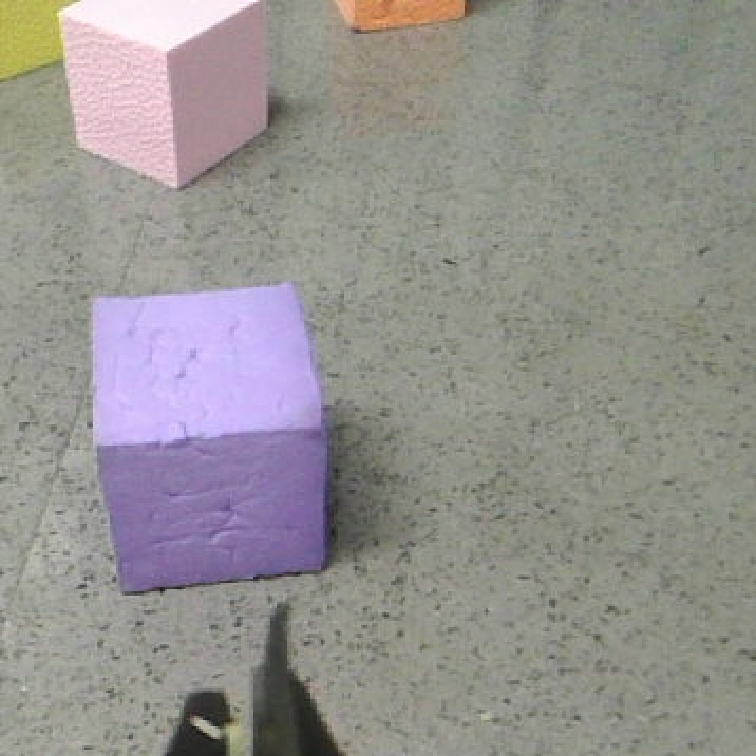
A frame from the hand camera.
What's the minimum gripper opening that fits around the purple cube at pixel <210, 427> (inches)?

2.2

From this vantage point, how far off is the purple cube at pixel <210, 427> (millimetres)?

256

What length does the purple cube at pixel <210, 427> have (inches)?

3.2

